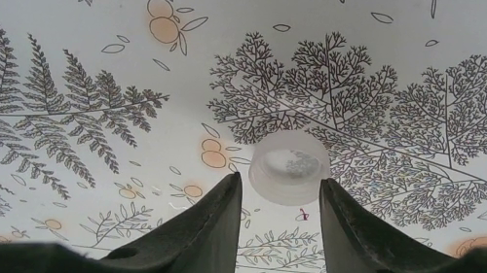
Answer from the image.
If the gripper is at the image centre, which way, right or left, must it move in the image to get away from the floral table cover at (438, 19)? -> left
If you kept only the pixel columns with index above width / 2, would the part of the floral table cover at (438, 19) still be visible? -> yes
